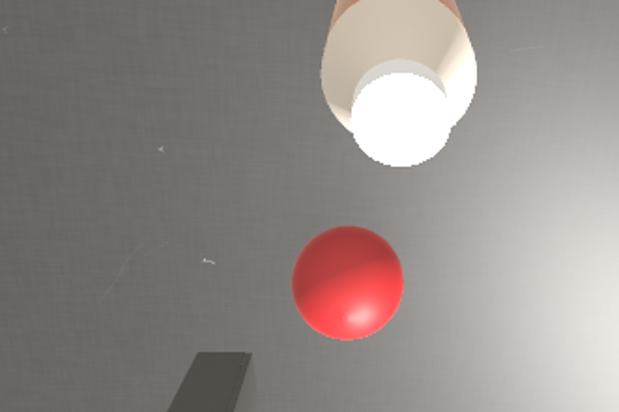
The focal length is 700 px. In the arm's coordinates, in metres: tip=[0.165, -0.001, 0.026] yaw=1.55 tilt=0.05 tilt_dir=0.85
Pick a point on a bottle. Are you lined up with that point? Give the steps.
Bottle: at (397, 58)
Spot straight below the gripper: (439, 127)
Error right in the image: about -0.012 m
Error up in the image: about 0.017 m
Image right, in the arm's axes = (cos(yaw), sin(yaw)) = (cos(1.55), sin(1.55)) = (0.021, 1.000)
Image up, in the arm's axes = (-sin(yaw), cos(yaw)) = (-1.000, 0.021)
Move = error right * image right + error up * image up = -0.012 * (0.021, 1.000) + 0.017 * (-1.000, 0.021) = (-0.017, -0.012) m
New position = tip + move = (0.165, -0.001) + (-0.017, -0.012) = (0.148, -0.013) m
Distance to move = sqrt((-0.017)^2 + (-0.012)^2) = 0.021 m
Lined up (within 0.02 m)? 0.021 >= 0.02, so no
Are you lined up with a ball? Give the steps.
Ball: at (346, 281)
Spot straight below the gripper: (439, 127)
Error right in the image: about -0.038 m
Error up in the image: about -0.111 m
Image right, in the arm's axes = (cos(yaw), sin(yaw)) = (cos(1.55), sin(1.55)) = (0.021, 1.000)
Image up, in the arm's axes = (-sin(yaw), cos(yaw)) = (-1.000, 0.021)
Move = error right * image right + error up * image up = -0.038 * (0.021, 1.000) + (-0.111) * (-1.000, 0.021) = (0.110, -0.040) m
New position = tip + move = (0.165, -0.001) + (0.110, -0.040) = (0.275, -0.041) m
Distance to move = sqrt(0.110^2 + (-0.040)^2) = 0.117 m
Lined up (within 0.02 m)? 0.117 >= 0.02, so no
